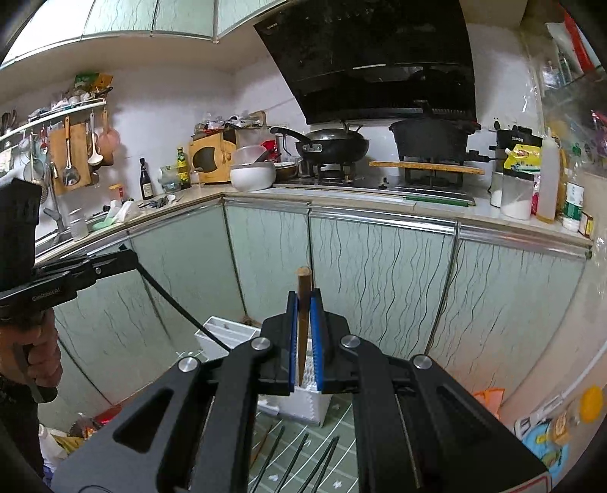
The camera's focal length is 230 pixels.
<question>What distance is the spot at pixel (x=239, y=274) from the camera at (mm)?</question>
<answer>approx. 1111 millimeters</answer>
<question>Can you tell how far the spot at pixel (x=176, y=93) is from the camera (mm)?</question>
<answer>approx. 1121 millimeters</answer>
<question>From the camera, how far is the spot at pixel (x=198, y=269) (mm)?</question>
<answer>approx. 937 millimeters</answer>
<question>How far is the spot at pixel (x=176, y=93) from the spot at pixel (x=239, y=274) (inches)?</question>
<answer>approx. 48.2 inches</answer>
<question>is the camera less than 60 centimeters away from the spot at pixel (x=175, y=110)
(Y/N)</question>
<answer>N</answer>
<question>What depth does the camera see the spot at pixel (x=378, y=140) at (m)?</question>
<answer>approx. 1.045 meters</answer>
